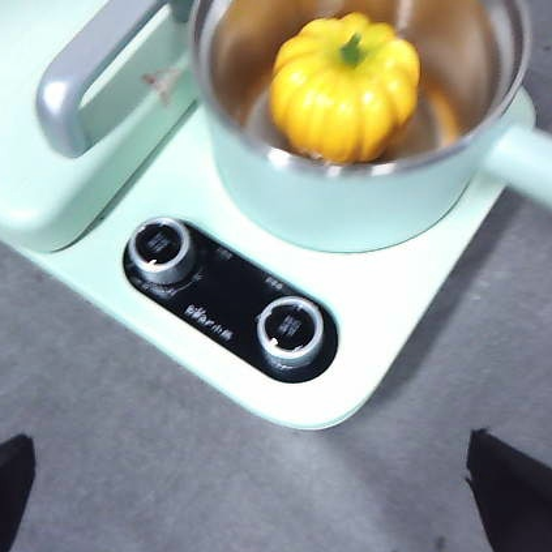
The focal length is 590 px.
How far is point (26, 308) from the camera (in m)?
0.394
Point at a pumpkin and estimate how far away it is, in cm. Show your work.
Position in the image: (345, 86)
Endpoints: (272, 69), (415, 106)
Size in the image = √((415 - 272)² + (106 - 69)²) = 148 px
True size ≈ 8.0 cm
Depth = focal length · true size / size in the image = 590 · 8.0 / 148 = 31.9 cm
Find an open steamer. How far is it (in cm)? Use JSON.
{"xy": [371, 183], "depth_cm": 25.9}
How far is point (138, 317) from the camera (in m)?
0.326
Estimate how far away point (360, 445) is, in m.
0.347
